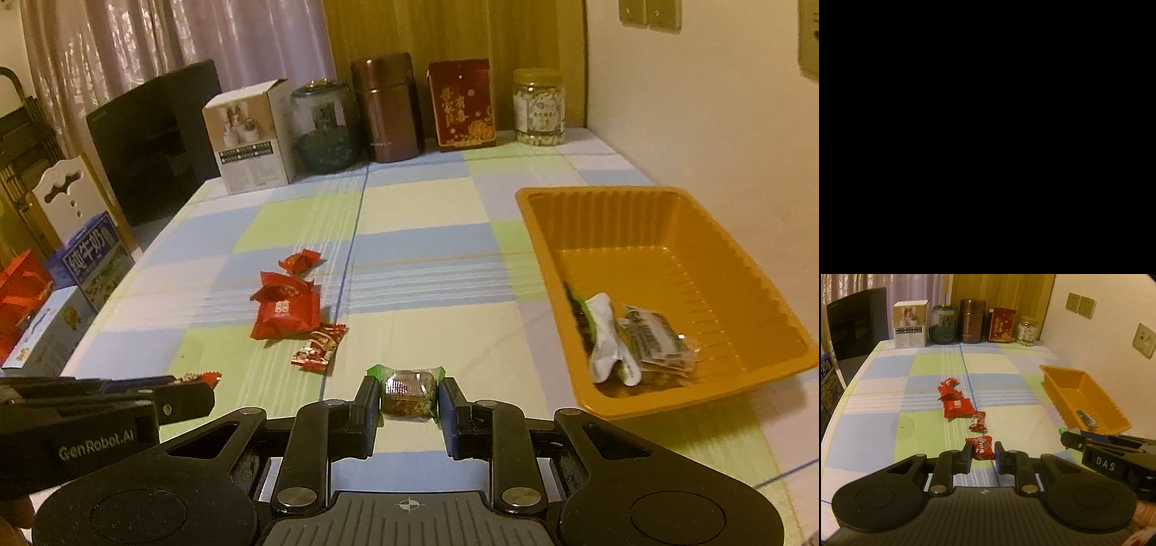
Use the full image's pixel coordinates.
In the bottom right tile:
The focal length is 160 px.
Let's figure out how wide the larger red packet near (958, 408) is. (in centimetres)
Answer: Roughly 3.5 cm.
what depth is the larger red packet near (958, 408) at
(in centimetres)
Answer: Roughly 32.4 cm.
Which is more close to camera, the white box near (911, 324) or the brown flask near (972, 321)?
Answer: The white box.
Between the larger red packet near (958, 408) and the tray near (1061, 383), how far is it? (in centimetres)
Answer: Roughly 34.7 cm.
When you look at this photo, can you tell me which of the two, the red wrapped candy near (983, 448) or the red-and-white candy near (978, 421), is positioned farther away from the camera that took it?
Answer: The red-and-white candy.
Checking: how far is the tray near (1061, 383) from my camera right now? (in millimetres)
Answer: Roughly 463 mm.
